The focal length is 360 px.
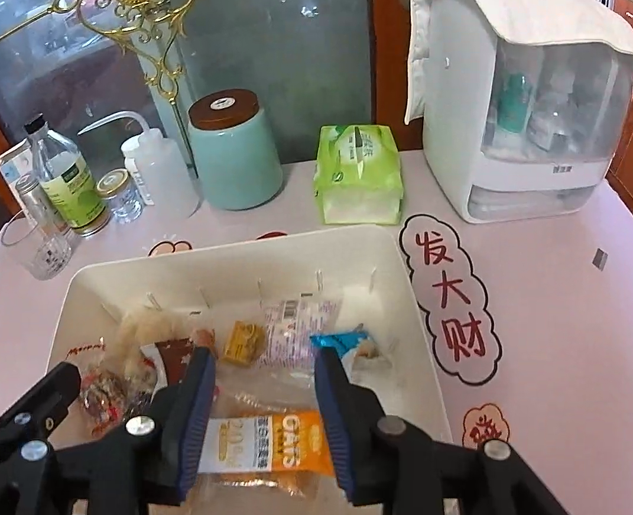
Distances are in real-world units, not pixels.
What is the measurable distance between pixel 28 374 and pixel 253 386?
0.298 meters

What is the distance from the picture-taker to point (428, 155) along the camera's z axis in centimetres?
47.2

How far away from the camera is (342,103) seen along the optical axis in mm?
512

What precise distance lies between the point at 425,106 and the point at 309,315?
31.1 cm

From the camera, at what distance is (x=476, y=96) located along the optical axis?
300 millimetres

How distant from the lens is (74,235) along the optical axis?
0.456m

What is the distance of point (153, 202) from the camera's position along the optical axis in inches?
18.03

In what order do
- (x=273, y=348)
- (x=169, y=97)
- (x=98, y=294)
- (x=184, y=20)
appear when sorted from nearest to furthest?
(x=273, y=348), (x=98, y=294), (x=184, y=20), (x=169, y=97)

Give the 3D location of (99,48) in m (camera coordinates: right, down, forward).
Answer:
(-0.280, -0.288, 0.361)

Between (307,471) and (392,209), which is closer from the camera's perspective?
(307,471)

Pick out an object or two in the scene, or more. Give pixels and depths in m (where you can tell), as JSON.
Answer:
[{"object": "white bin", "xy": [419, 328], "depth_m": 0.251}, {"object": "orange oat bar packet", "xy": [268, 447], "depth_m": 0.223}, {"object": "pink table", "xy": [588, 358]}]

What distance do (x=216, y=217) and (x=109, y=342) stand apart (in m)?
0.214

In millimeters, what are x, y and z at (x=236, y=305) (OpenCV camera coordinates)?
(-84, 50, 369)

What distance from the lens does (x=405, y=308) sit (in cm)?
28.2

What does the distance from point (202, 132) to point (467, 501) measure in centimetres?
41.4

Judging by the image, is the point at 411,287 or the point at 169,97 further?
the point at 169,97

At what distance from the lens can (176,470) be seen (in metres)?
0.064

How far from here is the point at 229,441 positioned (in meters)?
0.229
